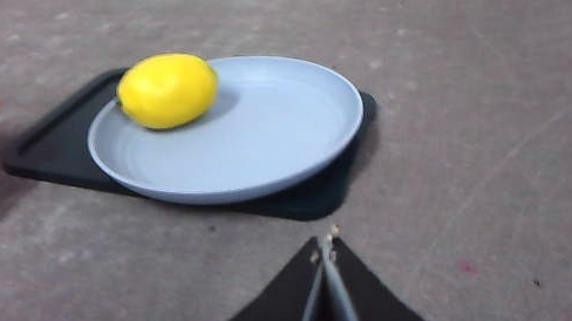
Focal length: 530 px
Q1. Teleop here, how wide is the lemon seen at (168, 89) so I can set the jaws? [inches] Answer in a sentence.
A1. Width-wise, the lemon seen at (168, 89) comes in at 2.9 inches.

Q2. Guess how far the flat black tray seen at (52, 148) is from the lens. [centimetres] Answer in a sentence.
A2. The flat black tray seen at (52, 148) appears at a camera distance of 41.7 centimetres.

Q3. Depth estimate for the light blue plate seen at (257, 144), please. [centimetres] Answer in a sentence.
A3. From the lens, the light blue plate seen at (257, 144) is about 40.0 centimetres away.

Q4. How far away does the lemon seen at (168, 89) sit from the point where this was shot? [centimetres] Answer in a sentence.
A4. The lemon seen at (168, 89) is at a depth of 39.1 centimetres.

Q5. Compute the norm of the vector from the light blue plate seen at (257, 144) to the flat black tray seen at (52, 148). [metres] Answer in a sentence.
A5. The distance separating the light blue plate seen at (257, 144) and the flat black tray seen at (52, 148) is roughly 0.164 metres.

